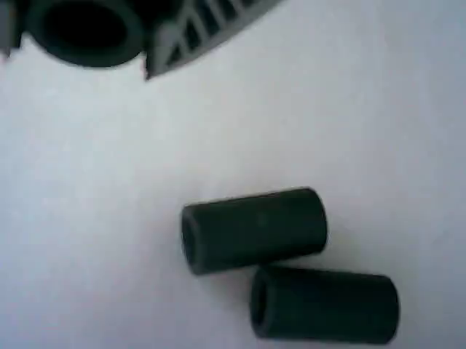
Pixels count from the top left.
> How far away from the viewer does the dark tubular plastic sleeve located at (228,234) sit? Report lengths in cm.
19 centimetres
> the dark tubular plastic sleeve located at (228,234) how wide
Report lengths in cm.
4 centimetres
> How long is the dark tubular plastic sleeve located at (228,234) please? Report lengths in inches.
3 inches
